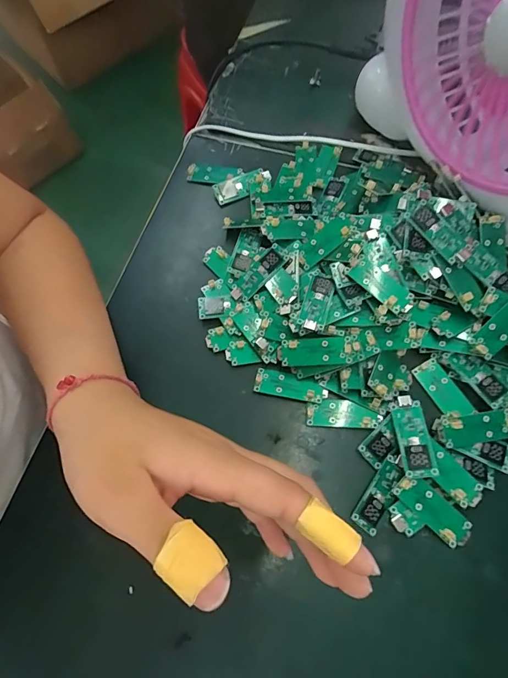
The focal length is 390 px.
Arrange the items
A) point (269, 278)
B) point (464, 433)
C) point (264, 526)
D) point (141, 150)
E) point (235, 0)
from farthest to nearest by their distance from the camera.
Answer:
point (141, 150) → point (235, 0) → point (269, 278) → point (464, 433) → point (264, 526)

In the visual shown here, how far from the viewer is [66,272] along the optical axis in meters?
0.28

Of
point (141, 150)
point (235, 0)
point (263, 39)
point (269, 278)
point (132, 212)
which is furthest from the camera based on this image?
point (132, 212)

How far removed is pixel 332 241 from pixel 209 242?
10.3cm

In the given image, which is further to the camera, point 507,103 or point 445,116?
point 445,116

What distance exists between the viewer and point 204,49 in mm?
711

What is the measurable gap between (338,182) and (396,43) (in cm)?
11.1

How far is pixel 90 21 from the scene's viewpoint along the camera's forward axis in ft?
4.03

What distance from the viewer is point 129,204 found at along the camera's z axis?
5.607 ft

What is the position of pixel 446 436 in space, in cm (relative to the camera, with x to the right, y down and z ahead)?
(12.4, 6.3, 25.4)

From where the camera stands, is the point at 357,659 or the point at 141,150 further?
the point at 141,150

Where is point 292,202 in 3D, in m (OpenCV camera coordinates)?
(0.032, -0.113, 0.327)

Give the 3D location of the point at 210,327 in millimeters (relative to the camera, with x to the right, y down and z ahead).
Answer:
(-33, -9, 297)

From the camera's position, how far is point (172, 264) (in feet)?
1.06

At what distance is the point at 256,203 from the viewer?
330mm

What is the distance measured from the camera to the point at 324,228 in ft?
0.98

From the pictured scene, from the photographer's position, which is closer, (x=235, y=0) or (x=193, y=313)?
(x=193, y=313)

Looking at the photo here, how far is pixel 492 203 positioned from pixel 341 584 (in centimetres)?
26.8

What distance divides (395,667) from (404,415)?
140mm

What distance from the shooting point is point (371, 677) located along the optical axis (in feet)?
0.72

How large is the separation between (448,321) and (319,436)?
0.12 meters

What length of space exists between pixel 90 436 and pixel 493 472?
0.789 feet

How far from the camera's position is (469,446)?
254mm
